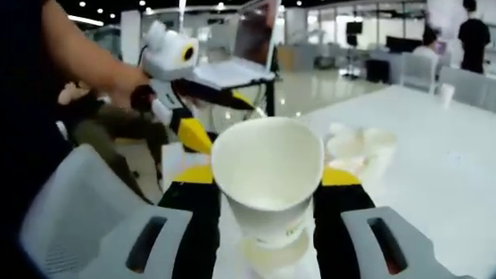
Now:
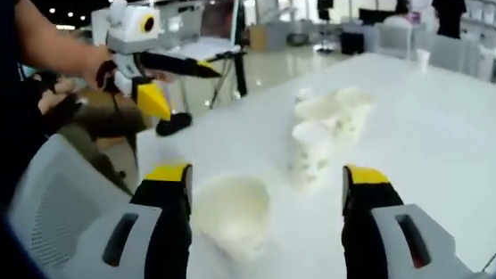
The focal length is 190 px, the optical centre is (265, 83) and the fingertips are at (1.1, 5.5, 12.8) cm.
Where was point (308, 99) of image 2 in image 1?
[337, 136]
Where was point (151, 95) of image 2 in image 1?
[194, 131]
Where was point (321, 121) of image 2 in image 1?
[349, 159]
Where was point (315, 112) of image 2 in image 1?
[344, 151]
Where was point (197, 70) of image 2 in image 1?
[231, 102]
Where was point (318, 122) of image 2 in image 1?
[346, 160]
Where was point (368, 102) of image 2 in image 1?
[394, 143]
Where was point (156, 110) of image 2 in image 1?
[198, 144]
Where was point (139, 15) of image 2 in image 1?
[180, 45]
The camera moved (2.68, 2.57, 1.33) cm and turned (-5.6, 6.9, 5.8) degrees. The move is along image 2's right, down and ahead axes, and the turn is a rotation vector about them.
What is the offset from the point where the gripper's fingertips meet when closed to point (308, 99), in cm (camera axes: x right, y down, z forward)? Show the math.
Match in image 1: (337, 136)
Lens distortion: too large to triangulate
Depth by eye ≈ 33.7 cm
Right of the camera ≈ 7.8 cm
Down from the camera ≈ 2.9 cm
From the fingertips = (right, down, depth) - fingertips = (7.8, 2.9, 33.7) - (1.1, 5.5, 12.8) = (6.7, -2.6, 20.9) cm
Between the fingers? no
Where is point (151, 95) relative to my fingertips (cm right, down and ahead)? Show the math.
Match in image 1: (194, 131)
Lens distortion: too large to triangulate
Depth by eye ≈ 19.2 cm
Right of the camera ≈ -13.3 cm
Down from the camera ≈ 1.4 cm
From the fingertips = (right, down, depth) - fingertips = (-13.3, 1.4, 19.2) - (1.1, 5.5, 12.8) = (-14.4, -4.1, 6.4) cm
Between the fingers? no
